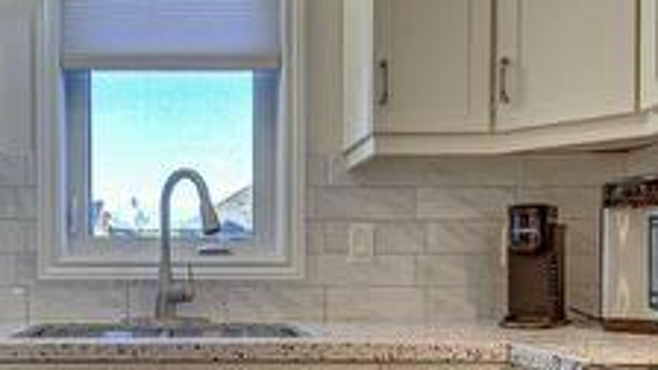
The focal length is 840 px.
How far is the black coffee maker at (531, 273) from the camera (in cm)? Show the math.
Opposite edges: (535, 203), (534, 328)
True size ≈ 32.0 cm
Apparent size = √((535 - 534)² + (328 - 203)²) = 125 px
Depth = focal length · true size / apparent size = 840 · 32.0 / 125 = 215.0 cm
